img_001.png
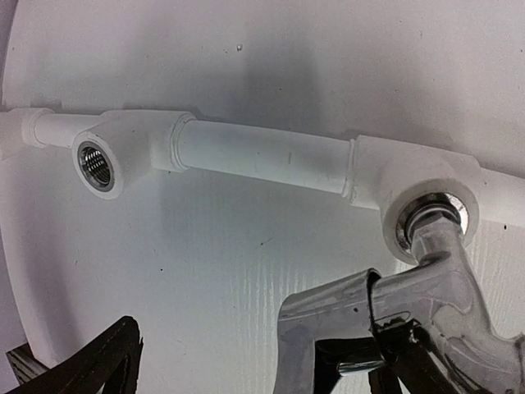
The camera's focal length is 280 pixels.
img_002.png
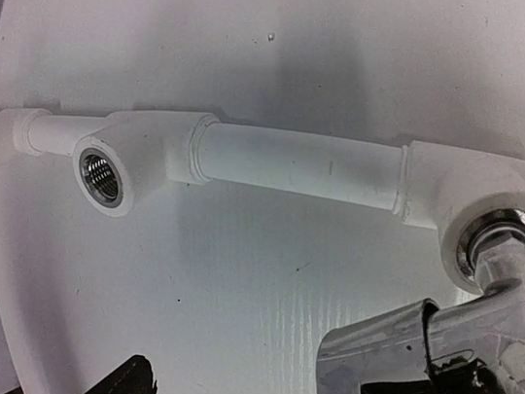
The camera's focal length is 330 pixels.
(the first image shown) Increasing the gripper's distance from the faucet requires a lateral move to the left.
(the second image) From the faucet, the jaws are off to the left as seen in the photo.
